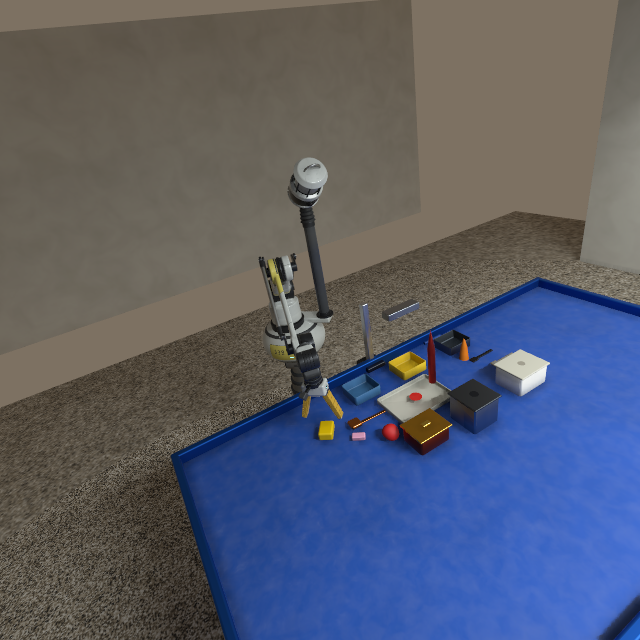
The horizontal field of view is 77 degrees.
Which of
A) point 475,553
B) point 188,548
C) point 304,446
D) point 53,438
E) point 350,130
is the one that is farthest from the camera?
point 350,130

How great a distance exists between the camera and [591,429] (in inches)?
52.81

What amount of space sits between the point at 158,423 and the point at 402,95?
5.681m

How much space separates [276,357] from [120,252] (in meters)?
3.747

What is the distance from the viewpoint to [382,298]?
4.286m

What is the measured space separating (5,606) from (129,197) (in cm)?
402.9

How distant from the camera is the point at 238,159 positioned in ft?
16.999

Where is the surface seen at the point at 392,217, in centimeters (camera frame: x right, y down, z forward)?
(121.6, -172.0, 670.5)

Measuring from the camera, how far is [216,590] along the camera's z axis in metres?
1.038

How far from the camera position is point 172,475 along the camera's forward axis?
257.1 cm

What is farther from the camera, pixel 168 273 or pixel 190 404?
pixel 168 273

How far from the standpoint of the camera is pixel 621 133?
3541 millimetres

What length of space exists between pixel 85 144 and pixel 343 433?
178.30 inches

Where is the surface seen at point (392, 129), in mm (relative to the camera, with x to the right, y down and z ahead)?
(1112, -2922, 6131)

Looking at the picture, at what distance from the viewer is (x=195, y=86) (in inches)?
183.74

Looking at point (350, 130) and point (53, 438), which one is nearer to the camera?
point (53, 438)

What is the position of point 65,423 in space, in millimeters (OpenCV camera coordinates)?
(-2074, 844, 3257)

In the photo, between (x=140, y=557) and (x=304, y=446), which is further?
(x=140, y=557)

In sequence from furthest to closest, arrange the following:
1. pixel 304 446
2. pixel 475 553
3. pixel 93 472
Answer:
pixel 93 472, pixel 304 446, pixel 475 553

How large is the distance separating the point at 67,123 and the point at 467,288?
454.8 centimetres

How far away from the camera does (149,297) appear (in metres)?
5.232

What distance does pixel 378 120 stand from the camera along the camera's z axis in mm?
5963

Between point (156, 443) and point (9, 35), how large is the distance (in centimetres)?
409.7
